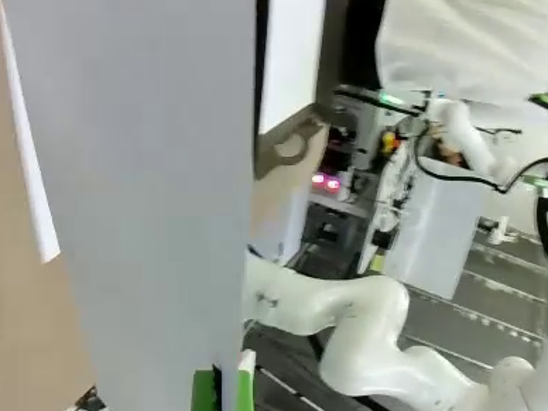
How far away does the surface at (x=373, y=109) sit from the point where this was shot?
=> Roughly 8 ft from the viewpoint.
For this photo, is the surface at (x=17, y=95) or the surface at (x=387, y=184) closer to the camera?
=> The closer one is the surface at (x=17, y=95).
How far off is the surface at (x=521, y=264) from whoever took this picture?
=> Depth: 19 ft.
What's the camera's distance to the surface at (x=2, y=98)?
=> Approximately 1 ft.
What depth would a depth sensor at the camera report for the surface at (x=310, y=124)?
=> I'd say 3 ft.
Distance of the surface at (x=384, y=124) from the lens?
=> Around 8 ft.
